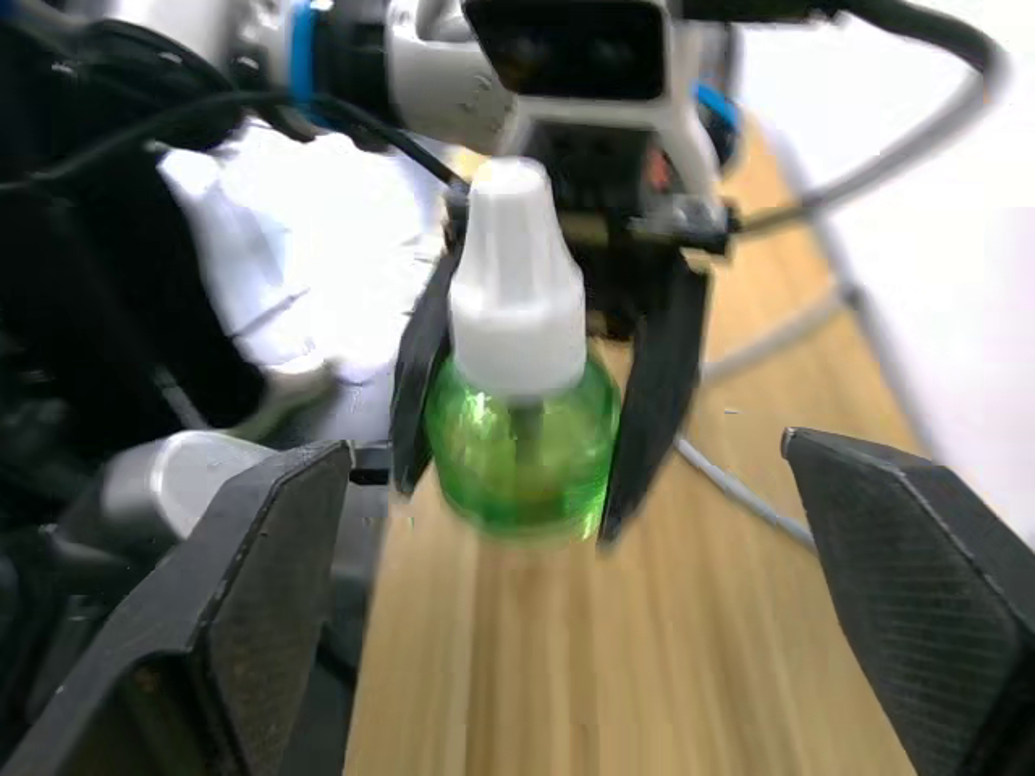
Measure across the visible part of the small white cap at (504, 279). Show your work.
Actual span ≈ 2.5 cm
Edges: (454, 281), (581, 277)
Apparent span = √((581 − 454)² + (281 − 277)²) = 127 px
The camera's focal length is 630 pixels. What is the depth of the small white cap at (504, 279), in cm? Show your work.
Depth = focal length × actual span ÷ apparent span = 630 × 2.5 ÷ 127 = 12.4 cm
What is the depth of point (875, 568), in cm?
7.8
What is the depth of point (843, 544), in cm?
8.6
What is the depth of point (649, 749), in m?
0.28
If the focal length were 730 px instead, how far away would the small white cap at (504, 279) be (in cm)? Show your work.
Depth = focal length × actual span ÷ apparent span = 730 × 2.5 ÷ 127 = 14.4 cm
